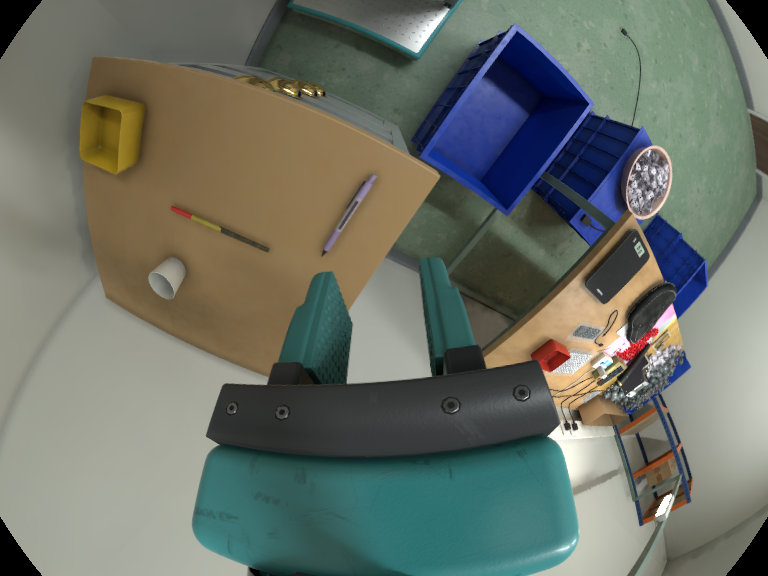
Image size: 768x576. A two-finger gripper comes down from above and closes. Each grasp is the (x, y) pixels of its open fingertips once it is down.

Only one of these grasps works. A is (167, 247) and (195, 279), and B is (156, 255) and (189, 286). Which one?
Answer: B

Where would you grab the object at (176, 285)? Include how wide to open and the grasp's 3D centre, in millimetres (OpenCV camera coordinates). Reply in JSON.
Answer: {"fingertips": [[158, 256], [189, 281]], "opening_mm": 76, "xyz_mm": [-368, -33, 370]}

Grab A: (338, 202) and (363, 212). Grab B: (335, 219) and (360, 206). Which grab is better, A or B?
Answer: A

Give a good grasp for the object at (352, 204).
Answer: [[335, 204], [358, 221]]

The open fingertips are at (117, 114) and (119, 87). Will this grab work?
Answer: Yes

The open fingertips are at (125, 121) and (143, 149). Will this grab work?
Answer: Yes

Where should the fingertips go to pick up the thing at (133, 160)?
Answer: [[114, 115], [119, 85]]

